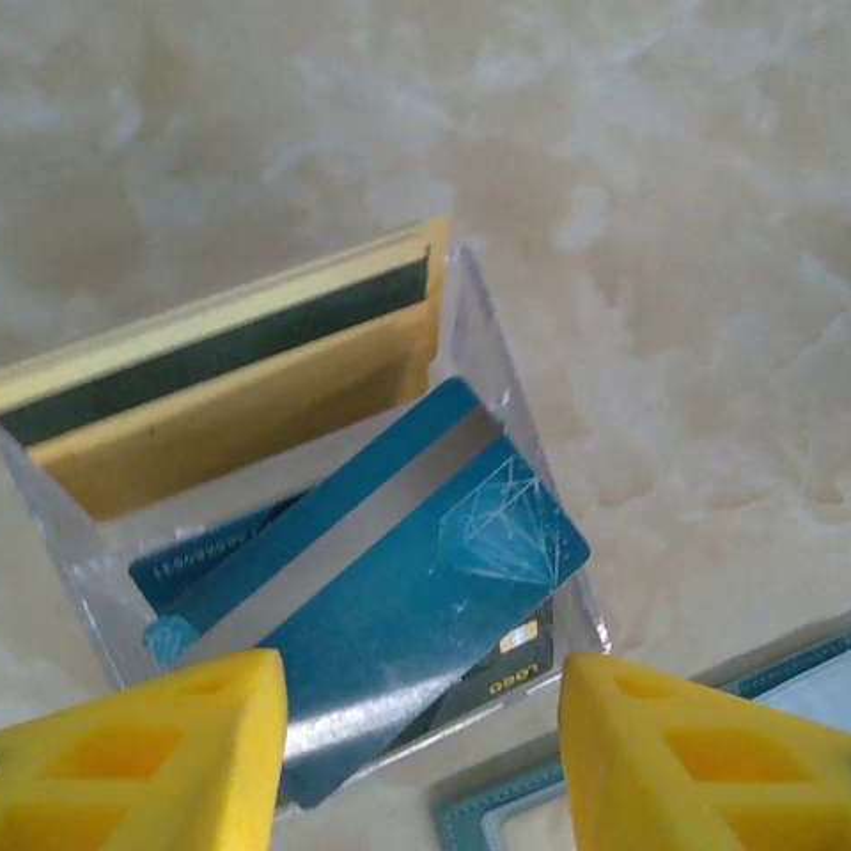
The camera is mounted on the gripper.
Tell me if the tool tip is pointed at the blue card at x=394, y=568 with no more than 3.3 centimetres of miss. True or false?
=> true
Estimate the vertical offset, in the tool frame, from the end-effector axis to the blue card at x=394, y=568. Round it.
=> down: 2 centimetres
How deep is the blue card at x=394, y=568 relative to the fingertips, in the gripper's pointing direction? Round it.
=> 5 centimetres
